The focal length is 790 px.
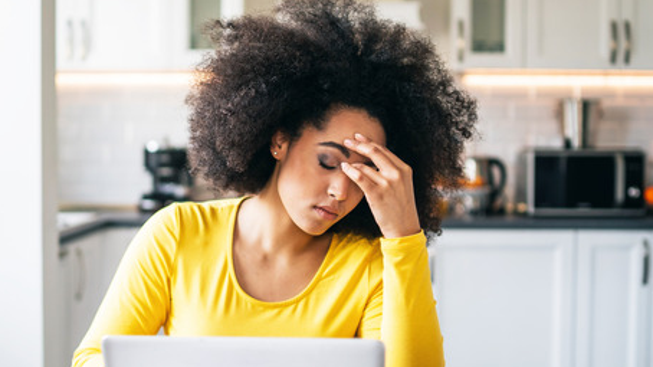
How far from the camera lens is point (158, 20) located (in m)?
3.48

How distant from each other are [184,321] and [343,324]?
272 millimetres

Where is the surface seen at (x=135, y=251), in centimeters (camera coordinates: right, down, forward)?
(-33, 12, 137)

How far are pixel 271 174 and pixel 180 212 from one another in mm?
196

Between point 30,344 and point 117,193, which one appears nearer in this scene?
point 30,344

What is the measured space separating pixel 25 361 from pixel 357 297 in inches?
39.0

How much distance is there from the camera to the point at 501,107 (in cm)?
381

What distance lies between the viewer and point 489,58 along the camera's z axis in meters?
3.53

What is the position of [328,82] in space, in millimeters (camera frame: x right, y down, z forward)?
(3, -165, 1313)

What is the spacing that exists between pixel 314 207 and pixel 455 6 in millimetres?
2441

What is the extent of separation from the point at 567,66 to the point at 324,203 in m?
2.55

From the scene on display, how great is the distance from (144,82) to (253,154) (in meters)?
2.44

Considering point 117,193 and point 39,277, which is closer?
point 39,277

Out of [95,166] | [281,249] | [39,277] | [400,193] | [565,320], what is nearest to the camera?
[400,193]

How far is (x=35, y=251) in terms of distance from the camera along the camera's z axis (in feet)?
6.25

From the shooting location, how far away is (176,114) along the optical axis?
3798 millimetres

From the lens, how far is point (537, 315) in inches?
127

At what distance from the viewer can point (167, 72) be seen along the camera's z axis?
367 cm

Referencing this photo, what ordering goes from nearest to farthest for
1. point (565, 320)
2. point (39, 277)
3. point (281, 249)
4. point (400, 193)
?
point (400, 193), point (281, 249), point (39, 277), point (565, 320)

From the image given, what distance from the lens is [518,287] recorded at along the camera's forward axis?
10.6 feet

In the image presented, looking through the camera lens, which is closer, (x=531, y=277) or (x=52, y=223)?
(x=52, y=223)

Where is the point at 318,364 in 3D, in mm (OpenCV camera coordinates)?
(-8, 186, 810)

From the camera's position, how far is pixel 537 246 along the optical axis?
3231 millimetres
